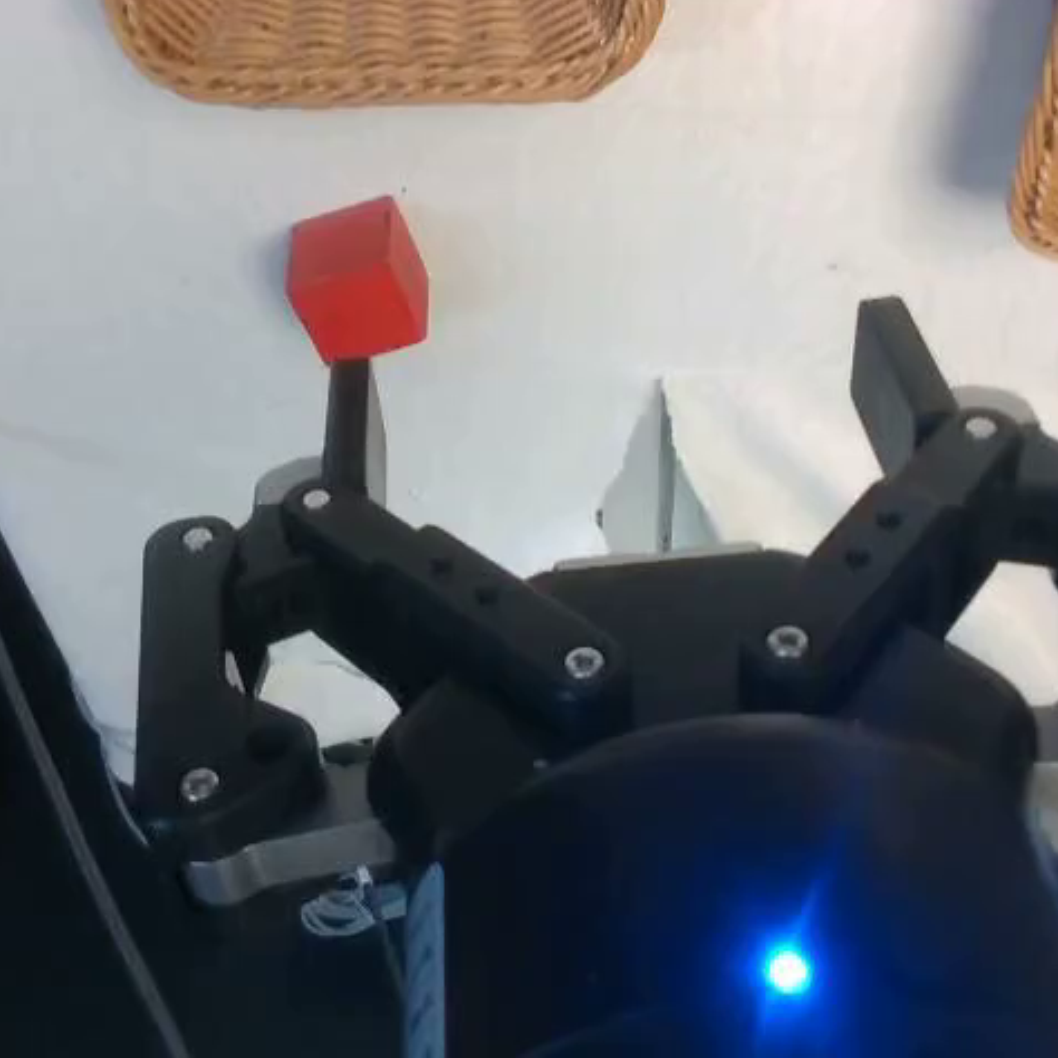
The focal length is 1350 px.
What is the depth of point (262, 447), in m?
0.733
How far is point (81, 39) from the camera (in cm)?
55.9
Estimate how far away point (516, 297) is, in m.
0.655
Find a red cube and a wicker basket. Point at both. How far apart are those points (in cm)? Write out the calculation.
Red cube: at (358, 282), depth ≈ 58.1 cm
Wicker basket: at (224, 43), depth ≈ 50.7 cm
Gap across the image ≈ 8.6 cm
Depth gap = 58.1 - 50.7 = 7.4 cm
Distance = sqrt(gap across the image^2 + depth gap^2) = sqrt(8.6^2 + 7.4^2) = 11.3 cm
